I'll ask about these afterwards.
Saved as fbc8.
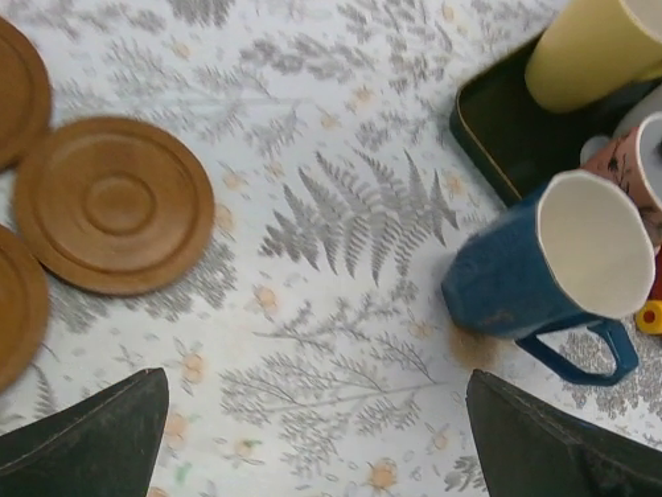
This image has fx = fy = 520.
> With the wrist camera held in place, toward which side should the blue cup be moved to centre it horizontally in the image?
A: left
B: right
A
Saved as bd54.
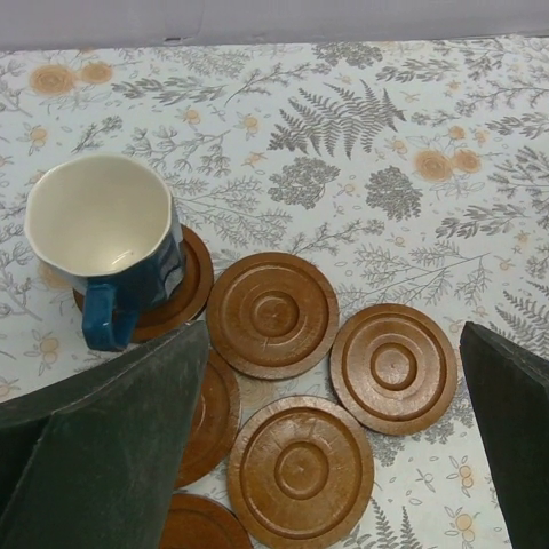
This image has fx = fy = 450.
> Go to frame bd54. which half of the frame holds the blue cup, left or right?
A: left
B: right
A
